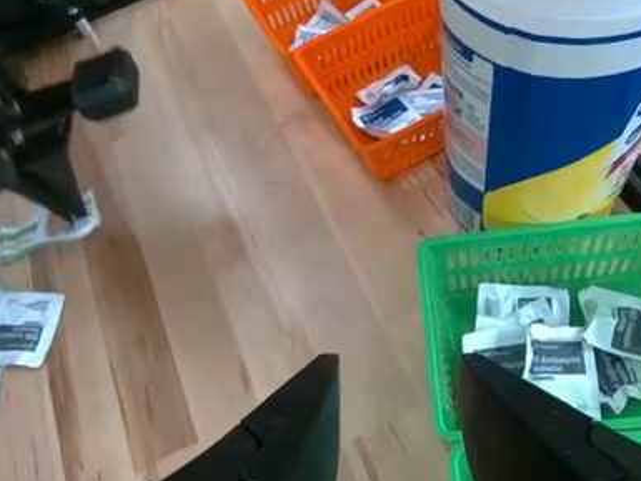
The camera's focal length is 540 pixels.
(1) To get to the orange bin @ [390, 39], does the white printed packet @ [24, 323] need to travel up or down in the frame?
Solution: up
(2) which way should the white printed packet move sideways to be horizontally centered in the image? one word please.
Solution: right
(3) Toward which side of the frame must the white printed packet be moved to get to the orange bin @ [390, 39]? Say left or right.
Solution: right
